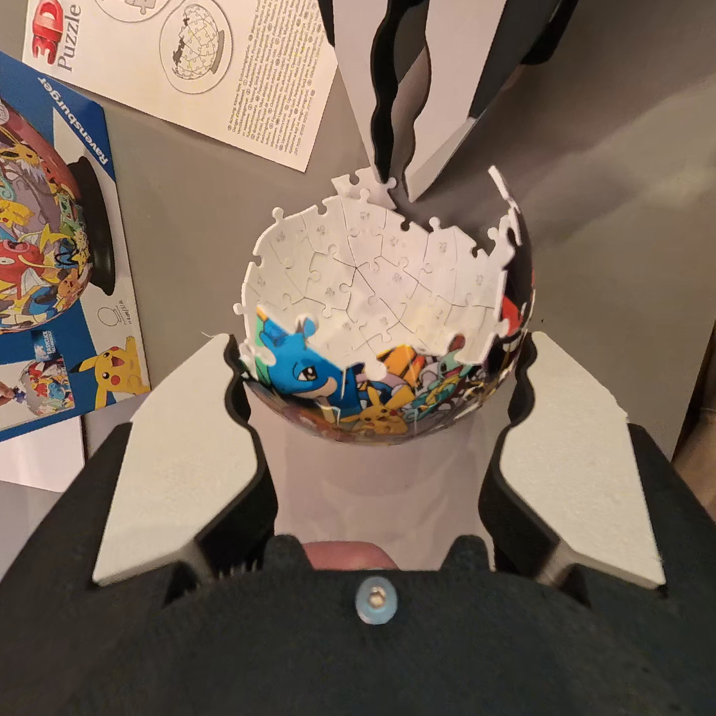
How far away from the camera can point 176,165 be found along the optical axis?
232 mm

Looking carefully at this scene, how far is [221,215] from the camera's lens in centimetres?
23.0

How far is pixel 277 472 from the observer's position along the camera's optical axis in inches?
10.07

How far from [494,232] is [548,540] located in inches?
5.37

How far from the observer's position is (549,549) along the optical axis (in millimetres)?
58

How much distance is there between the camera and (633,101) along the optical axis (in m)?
0.165

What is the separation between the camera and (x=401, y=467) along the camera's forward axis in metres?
0.231

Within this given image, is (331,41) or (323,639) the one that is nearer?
(323,639)

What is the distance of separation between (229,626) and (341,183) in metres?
0.206

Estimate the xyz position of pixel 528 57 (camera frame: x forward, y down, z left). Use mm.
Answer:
(132, -117, -66)

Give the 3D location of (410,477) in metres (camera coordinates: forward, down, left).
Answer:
(0.231, 0.078, -0.035)

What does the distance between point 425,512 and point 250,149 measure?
25.5 cm

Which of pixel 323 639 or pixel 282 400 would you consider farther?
pixel 282 400

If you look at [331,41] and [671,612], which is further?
[331,41]

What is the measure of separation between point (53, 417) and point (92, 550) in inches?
7.40

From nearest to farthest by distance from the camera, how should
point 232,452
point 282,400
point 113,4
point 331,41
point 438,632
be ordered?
1. point 438,632
2. point 232,452
3. point 282,400
4. point 331,41
5. point 113,4

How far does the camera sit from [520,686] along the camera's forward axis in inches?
1.60

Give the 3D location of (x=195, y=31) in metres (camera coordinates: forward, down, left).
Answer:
(0.211, -0.192, 0.094)

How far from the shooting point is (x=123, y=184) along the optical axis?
0.243 metres

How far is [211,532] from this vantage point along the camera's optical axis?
0.063m

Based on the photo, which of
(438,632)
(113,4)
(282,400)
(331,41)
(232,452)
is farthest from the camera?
(113,4)

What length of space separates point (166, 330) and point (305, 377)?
20.1cm
